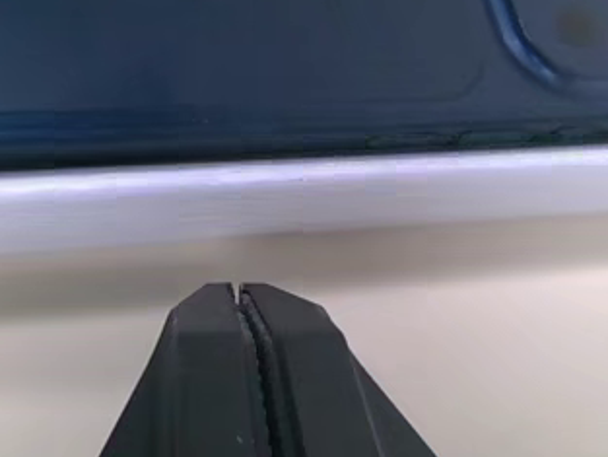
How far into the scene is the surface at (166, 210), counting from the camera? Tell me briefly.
Maybe 0.098 meters.
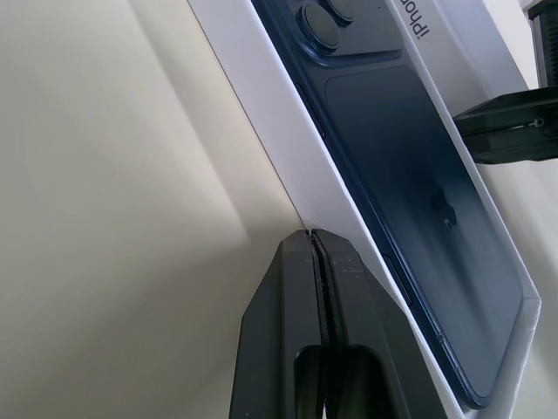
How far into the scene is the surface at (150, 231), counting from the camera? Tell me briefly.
Maybe 0.079 meters.
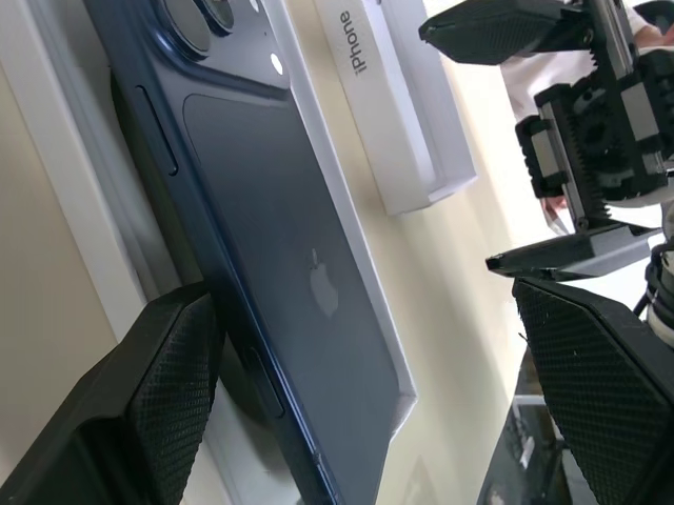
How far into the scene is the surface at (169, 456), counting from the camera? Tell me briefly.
Maybe 0.066 meters.
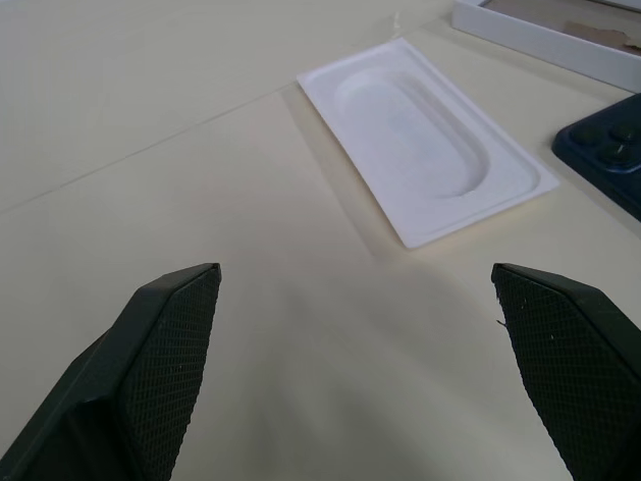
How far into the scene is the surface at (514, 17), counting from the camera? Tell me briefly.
Maybe 0.290 meters.
